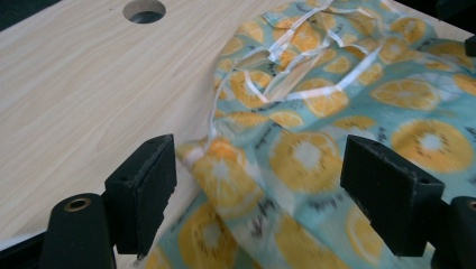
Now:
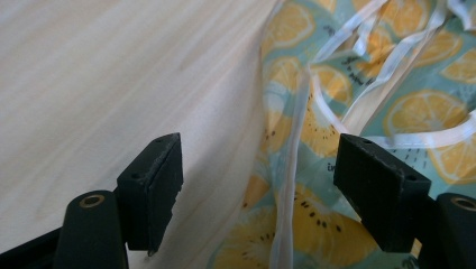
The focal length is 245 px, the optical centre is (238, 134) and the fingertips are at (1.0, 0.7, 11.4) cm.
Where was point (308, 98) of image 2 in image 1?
[241, 81]
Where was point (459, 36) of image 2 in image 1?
[336, 50]
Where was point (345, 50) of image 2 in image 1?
[262, 58]
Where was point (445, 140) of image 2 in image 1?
[311, 94]
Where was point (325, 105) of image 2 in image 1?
[253, 86]
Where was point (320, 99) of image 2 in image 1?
[250, 83]
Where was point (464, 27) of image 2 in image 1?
[339, 46]
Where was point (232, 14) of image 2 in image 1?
[203, 47]
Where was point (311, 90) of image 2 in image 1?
[243, 77]
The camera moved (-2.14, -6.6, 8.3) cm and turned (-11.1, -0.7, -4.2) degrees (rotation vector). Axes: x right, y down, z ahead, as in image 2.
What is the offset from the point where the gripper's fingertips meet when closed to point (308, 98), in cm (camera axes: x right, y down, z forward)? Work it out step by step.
In image 1: (241, 81)
Lens distortion: small
Without the rotation = (241, 81) rotated by (11.1, 0.7, 4.2) degrees = (250, 29)
Disparity in y = 29 - 98 = -69 px
Pixels from centre = 29 - 134 = -105 px
Depth = (focal length × move down - pixels from centre × move ahead) / disparity = (245 × (-6.6) - (-105) × 8.3) / (-69) = (-1617 - (-871.5)) / (-69) = -745.5 / (-69) = 10.8 cm
Right of the camera = (x - centre x) × depth / focal length = (308 - 238) × 10.8 / 245 = 3.1 cm
Down from the camera = (y - centre y) × depth / focal length = (98 - 134) × 10.8 / 245 = -1.6 cm
Offset = (right, down, depth) - fingertips = (3.1, -1.6, 10.8) - (1.0, 0.7, 11.4) = (2.1, -2.3, -0.6) cm
Between the fingers? no
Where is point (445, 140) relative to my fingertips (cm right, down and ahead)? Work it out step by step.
In image 1: (311, 94)
Lens distortion: small
Without the rotation = (311, 94) rotated by (11.1, 0.7, 4.2) degrees = (323, 49)
Disparity in x = 323 - 445 = -122 px
Pixels from centre = 323 - 238 = 85 px
Depth = (focal length × move right - pixels from centre × move ahead) / disparity = (245 × (-2.14) - 85 × 8.3) / (-122) = (-524.3 - 705.5) / (-122) = -1229.8 / (-122) = 10.1 cm
Right of the camera ≈ 8.7 cm
Down from the camera ≈ 0.2 cm
Offset = (right, down, depth) - fingertips = (8.7, 0.2, 10.1) - (1.0, 0.7, 11.4) = (7.7, -0.5, -1.3) cm
Between the fingers? no
